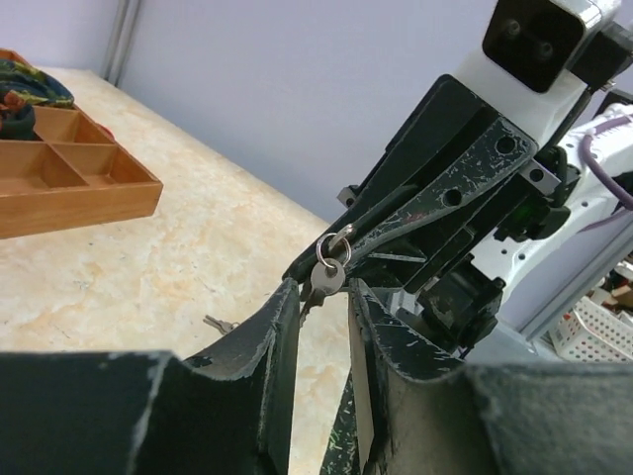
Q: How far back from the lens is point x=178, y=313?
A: About 382 millimetres.
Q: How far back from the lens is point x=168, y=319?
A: About 368 millimetres.
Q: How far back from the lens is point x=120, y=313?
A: About 346 millimetres.
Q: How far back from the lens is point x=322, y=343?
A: About 455 millimetres.
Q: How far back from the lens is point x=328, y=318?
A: About 504 millimetres.
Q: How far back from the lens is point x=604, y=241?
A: About 689 millimetres.
